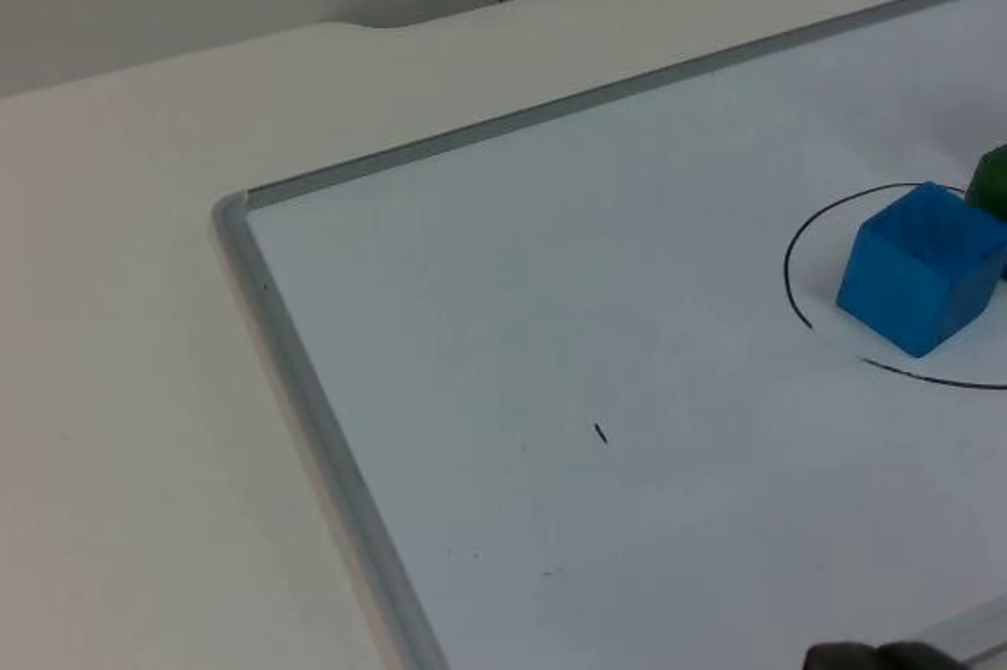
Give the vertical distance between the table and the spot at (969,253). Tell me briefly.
Relative to the table, the height of the spot at (969,253) is 2.1 in.

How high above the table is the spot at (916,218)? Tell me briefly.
Relative to the table, the height of the spot at (916,218) is 2.1 in.

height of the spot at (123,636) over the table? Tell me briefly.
Relative to the table, the height of the spot at (123,636) is 0.0 in.

